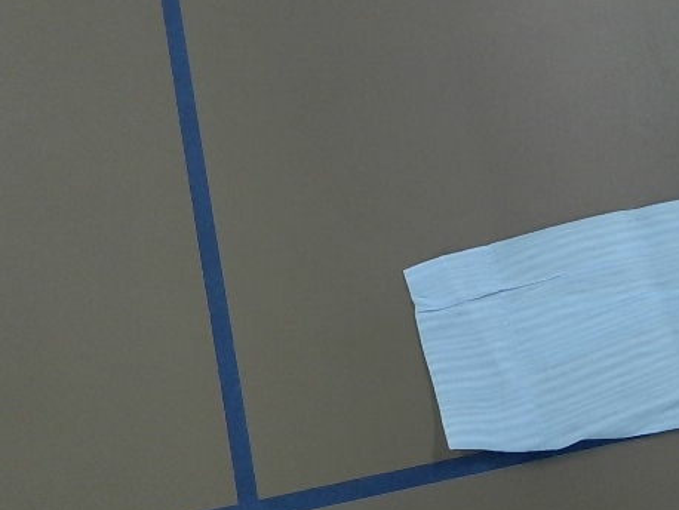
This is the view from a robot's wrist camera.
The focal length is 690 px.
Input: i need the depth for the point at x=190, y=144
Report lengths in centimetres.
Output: 38.4 cm
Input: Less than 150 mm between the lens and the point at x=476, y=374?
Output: no
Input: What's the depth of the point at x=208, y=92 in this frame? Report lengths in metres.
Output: 0.392 m
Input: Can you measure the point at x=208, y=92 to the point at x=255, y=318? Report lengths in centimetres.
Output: 13.0 cm
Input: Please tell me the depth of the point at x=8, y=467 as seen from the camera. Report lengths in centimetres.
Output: 34.1 cm
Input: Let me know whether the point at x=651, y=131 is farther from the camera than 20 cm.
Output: yes
